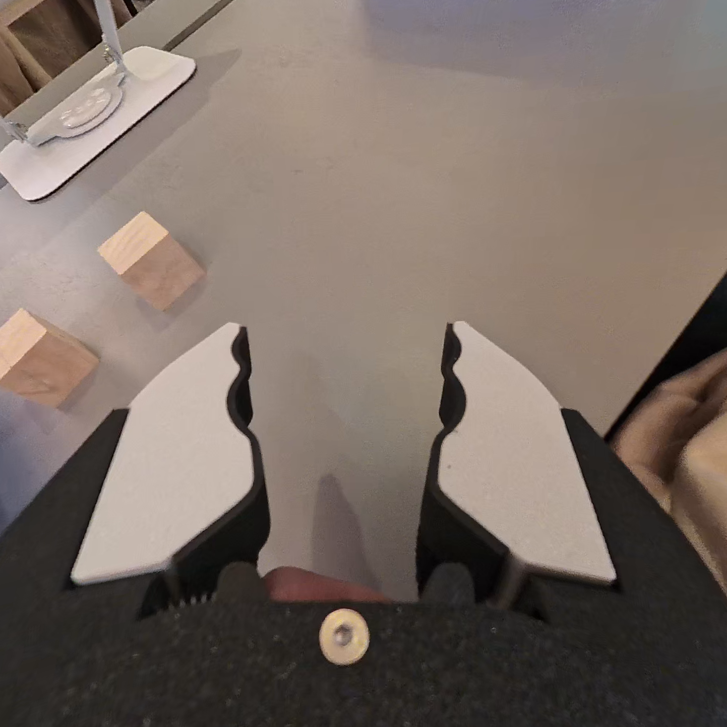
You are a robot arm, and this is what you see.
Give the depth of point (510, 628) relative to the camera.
0.05m.
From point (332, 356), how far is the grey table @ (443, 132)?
0.17m.
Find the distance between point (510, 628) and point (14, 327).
0.30m.
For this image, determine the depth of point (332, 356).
0.21m.
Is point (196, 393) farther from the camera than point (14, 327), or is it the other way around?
Point (14, 327).
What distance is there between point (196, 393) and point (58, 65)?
1.61m.
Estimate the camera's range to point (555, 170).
0.23m.
